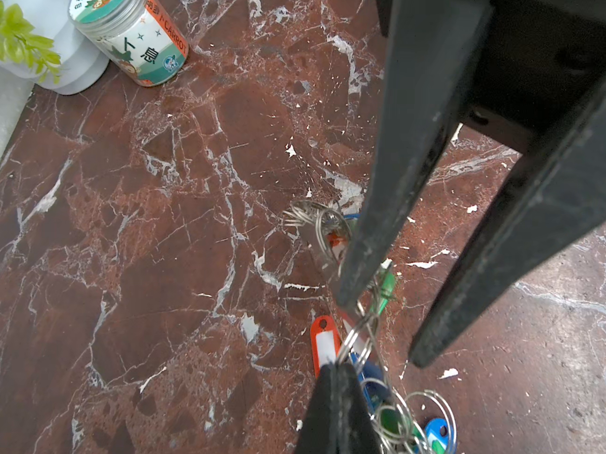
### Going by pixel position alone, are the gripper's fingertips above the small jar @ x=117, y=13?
no

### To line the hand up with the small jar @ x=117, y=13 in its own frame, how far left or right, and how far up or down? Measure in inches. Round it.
9 left, then 4 up

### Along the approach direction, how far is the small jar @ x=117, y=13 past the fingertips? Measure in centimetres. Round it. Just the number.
31

